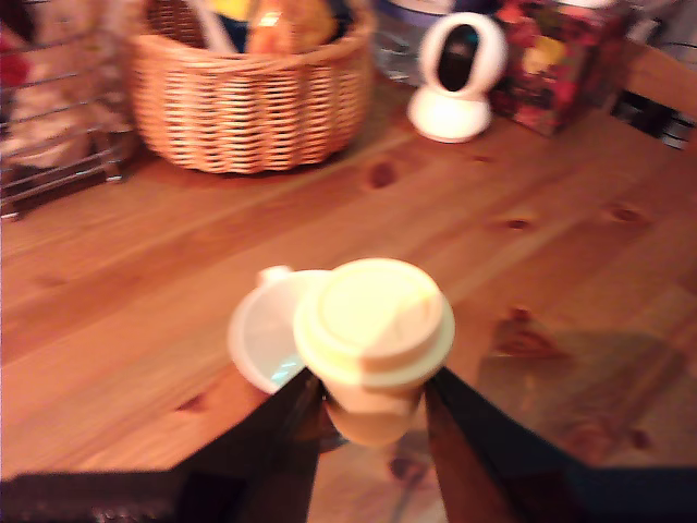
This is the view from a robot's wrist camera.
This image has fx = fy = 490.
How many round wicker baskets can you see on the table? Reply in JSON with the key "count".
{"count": 1}
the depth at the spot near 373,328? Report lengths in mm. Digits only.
96
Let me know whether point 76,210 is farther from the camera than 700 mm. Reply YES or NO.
NO
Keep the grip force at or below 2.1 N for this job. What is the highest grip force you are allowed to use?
2.1 N
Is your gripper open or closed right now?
closed around an object
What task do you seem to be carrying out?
moving a small lidded cup
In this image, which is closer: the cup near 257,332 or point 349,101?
cup near 257,332
